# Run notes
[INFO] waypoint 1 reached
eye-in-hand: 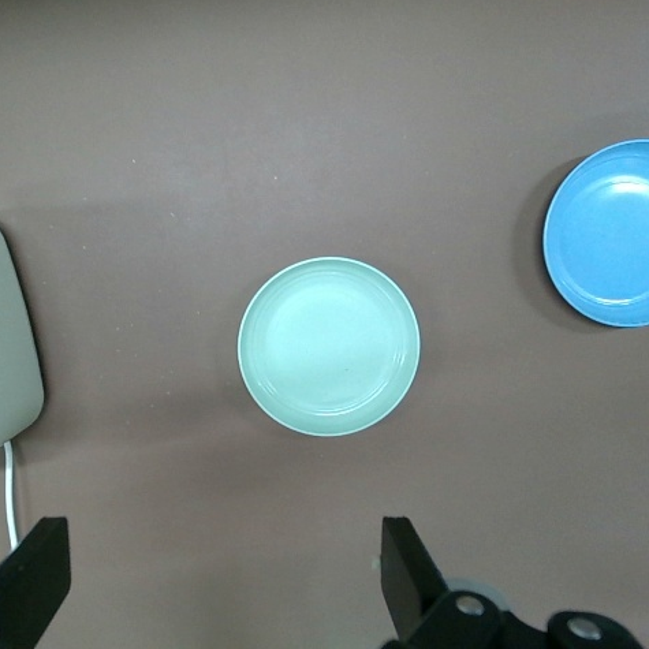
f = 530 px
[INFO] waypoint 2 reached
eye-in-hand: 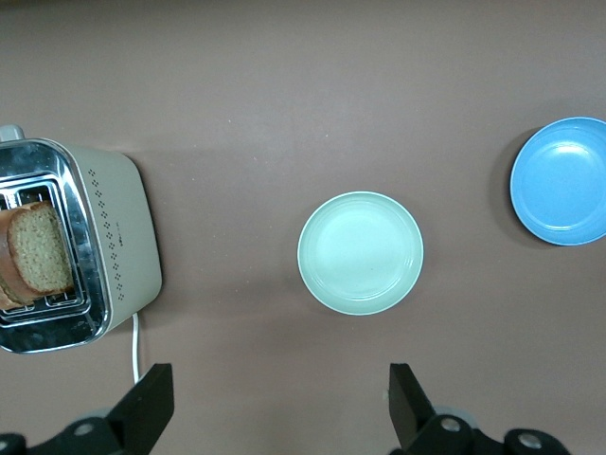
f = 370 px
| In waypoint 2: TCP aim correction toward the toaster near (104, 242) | Left 24 cm and up 2 cm |
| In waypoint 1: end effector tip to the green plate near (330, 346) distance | 45 cm |
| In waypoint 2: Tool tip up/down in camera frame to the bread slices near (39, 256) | Up |
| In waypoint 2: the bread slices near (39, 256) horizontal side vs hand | Left |
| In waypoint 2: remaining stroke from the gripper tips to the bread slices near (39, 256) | 25 cm |
